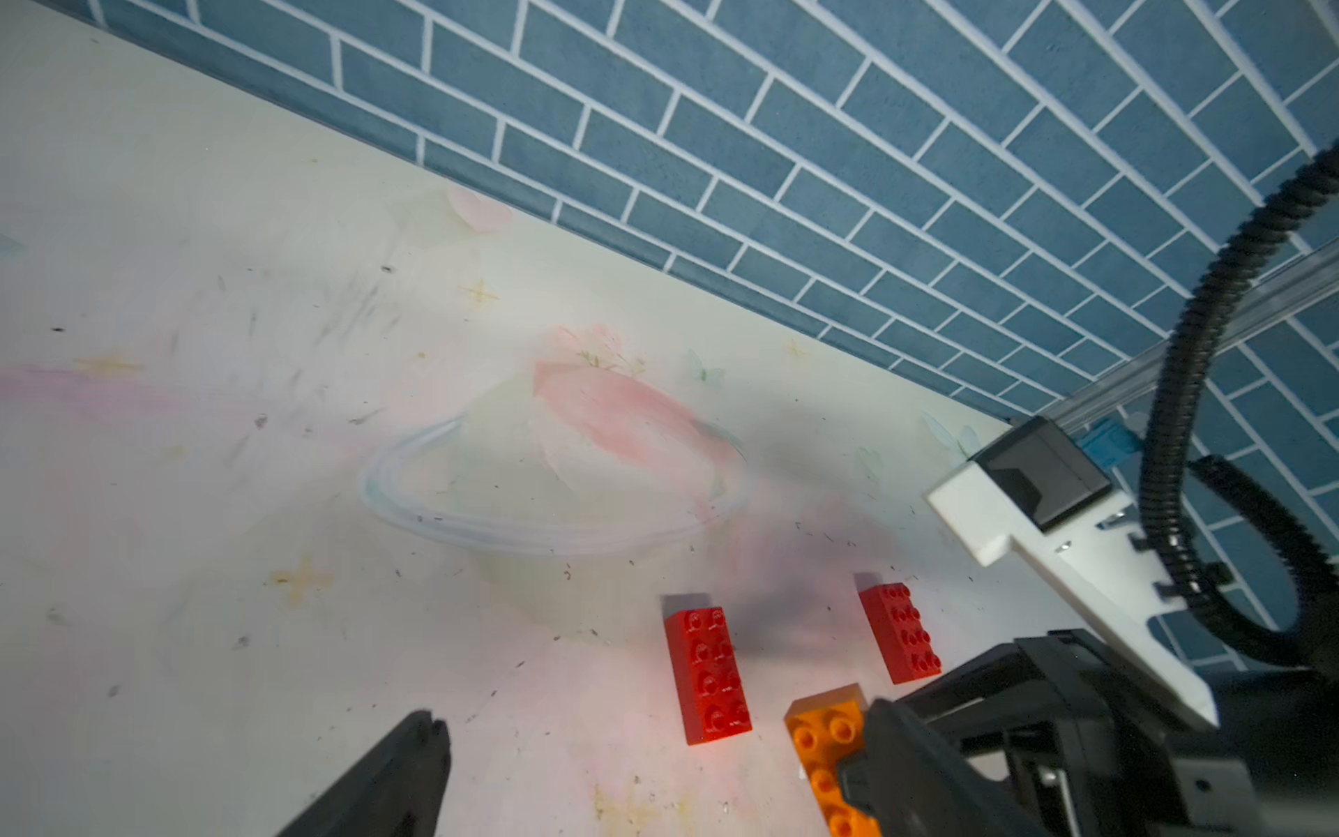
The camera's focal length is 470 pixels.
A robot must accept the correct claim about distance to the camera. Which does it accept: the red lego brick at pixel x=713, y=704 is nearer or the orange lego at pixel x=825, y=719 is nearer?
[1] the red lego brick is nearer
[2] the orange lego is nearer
2
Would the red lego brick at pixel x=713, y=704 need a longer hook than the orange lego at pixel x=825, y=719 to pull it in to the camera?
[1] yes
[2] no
1
